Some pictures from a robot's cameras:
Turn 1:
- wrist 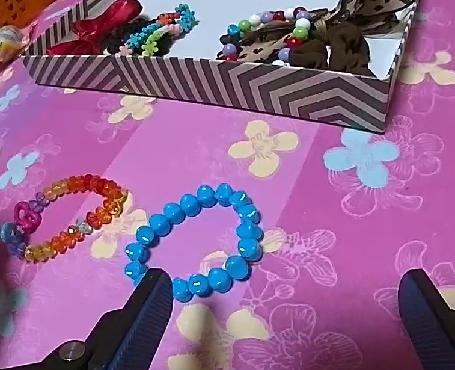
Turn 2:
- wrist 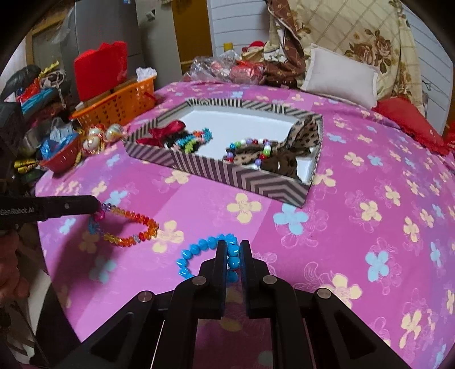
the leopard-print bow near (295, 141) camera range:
0.226 meters
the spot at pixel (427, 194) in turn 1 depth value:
0.154 meters
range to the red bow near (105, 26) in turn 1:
0.315 meters
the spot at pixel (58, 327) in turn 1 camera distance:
0.163 meters
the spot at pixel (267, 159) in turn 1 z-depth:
0.192 meters
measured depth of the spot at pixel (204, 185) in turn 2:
0.223 meters
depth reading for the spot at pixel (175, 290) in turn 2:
0.069 meters
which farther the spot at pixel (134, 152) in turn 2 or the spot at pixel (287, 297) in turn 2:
the spot at pixel (134, 152) in turn 2
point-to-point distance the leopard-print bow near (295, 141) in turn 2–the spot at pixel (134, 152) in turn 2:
0.271 meters
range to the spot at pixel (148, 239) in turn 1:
0.173 meters
